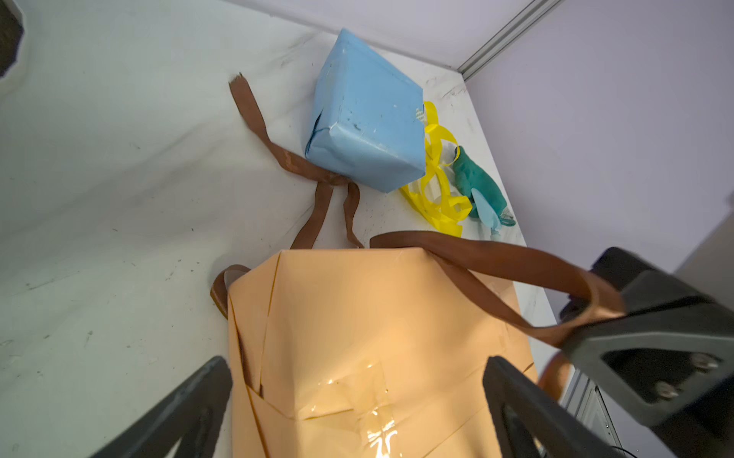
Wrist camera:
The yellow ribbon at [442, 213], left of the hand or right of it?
right
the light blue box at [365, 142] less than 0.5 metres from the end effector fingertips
yep
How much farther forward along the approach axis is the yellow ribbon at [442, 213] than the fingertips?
0.324 metres
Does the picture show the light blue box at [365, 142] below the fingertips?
nope
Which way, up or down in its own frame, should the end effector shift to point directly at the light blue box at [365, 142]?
up
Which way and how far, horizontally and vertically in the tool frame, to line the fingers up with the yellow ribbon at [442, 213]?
right 0.133 metres, down 0.087 metres
